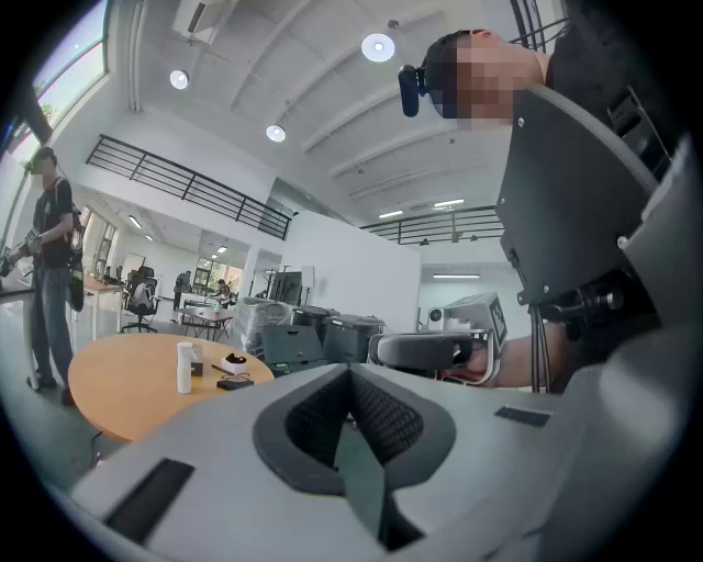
| the surface at (503,290) camera distance | 3.97 metres |
| the surface at (333,261) distance from viewpoint | 4.10 metres |
| depth at the surface at (322,270) | 4.28 metres |
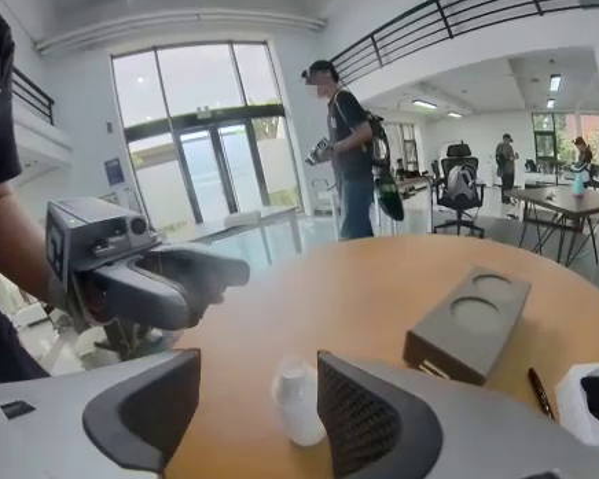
| the surface at (154,158) camera distance | 3.97 metres |
| the surface at (429,96) distance from viewpoint | 5.06 metres |
| depth at the surface at (194,179) | 4.63 metres |
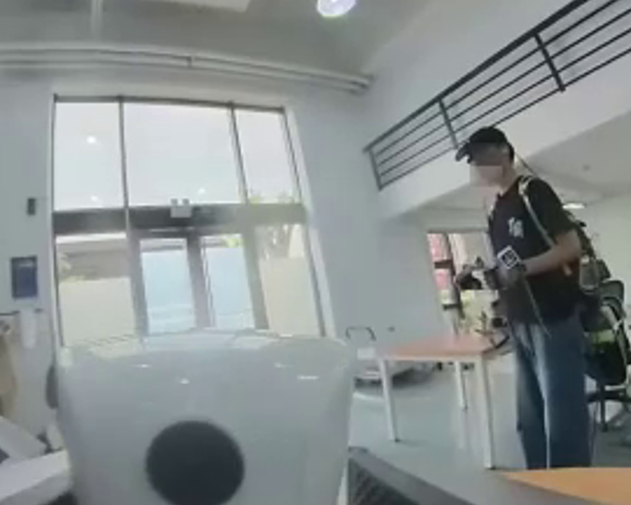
| the surface at (421,12) camera distance | 5.62 metres |
| the surface at (433,122) distance from viewpoint | 5.96 metres |
| depth at the surface at (452,424) | 3.61 metres |
